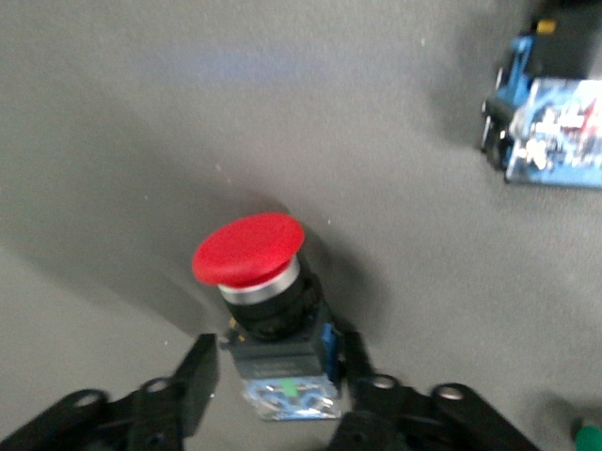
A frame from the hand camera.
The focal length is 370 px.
The red-capped button has a width of 3.7 cm.
